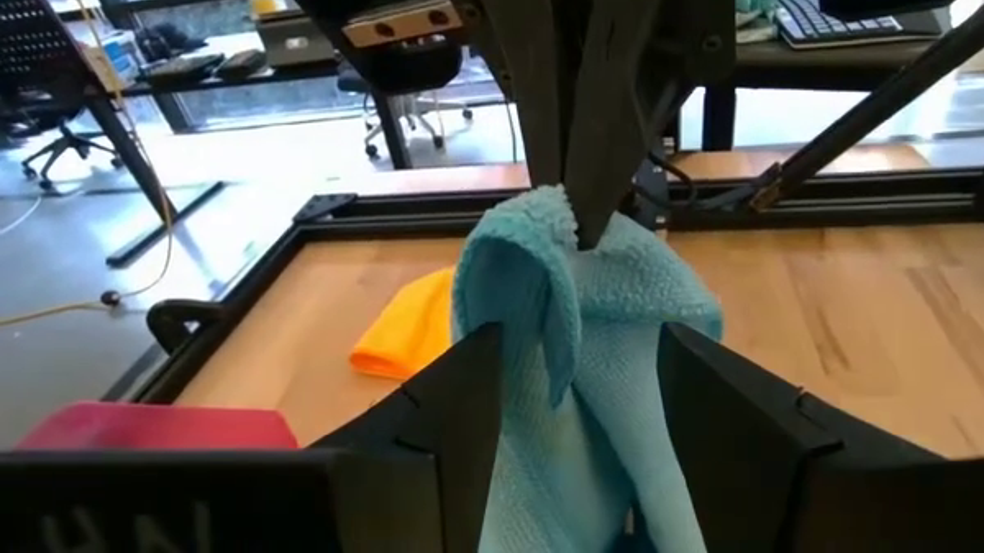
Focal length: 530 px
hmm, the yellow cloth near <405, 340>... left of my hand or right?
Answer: The answer is left.
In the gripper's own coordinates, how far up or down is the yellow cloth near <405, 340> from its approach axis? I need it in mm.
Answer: The TCP, moving up or down in the end effector's frame to center on the yellow cloth near <405, 340>, needs to go 158 mm down.
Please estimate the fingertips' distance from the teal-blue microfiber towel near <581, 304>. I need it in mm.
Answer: About 21 mm from the teal-blue microfiber towel near <581, 304>.
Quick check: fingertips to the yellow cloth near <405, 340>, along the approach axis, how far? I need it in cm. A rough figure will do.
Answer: The yellow cloth near <405, 340> is 30 cm ahead.
